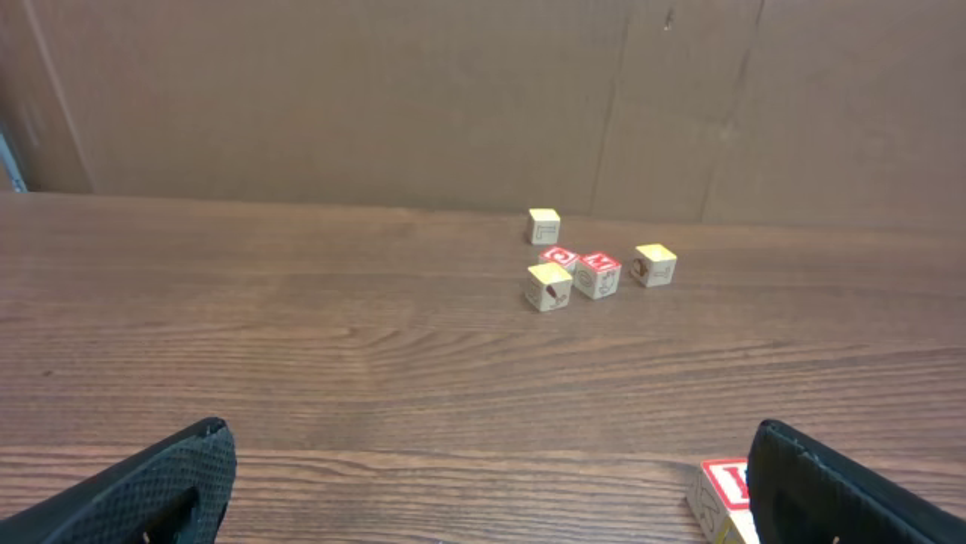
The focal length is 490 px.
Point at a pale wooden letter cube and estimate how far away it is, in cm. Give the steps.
Pixel: (548, 286)
Edges: (548, 263), (548, 309)
Apparent size = 309 − 263 = 46 px
Actual size ≈ 4.0 cm
Distance = focal length × actual size / apparent size = 490 × 4.0 / 46 = 42.6 cm
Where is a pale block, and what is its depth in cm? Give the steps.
Pixel: (598, 266)
Edges: (591, 298), (601, 252)
Apparent size = √((601 − 591)² + (298 − 252)²) = 47 px
Actual size ≈ 4.4 cm
Distance = focal length × actual size / apparent size = 490 × 4.4 / 47 = 45.9 cm
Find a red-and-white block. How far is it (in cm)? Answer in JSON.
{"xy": [719, 500], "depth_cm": 24.7}
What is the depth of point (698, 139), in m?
0.59
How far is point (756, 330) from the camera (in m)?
0.43
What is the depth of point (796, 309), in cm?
46.7
